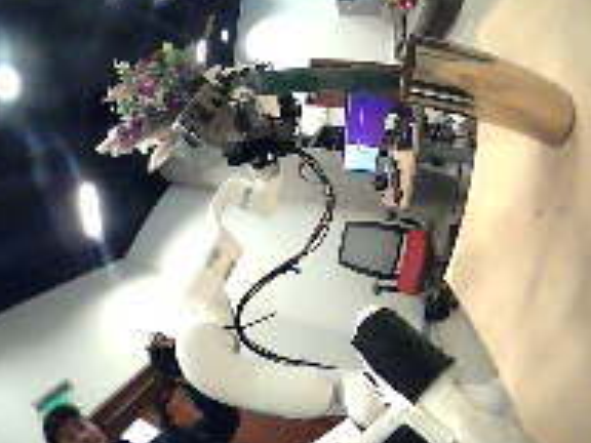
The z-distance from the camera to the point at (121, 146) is 0.35 m.
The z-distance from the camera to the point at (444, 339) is 1.54 m.
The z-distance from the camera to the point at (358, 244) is 2.10 m.
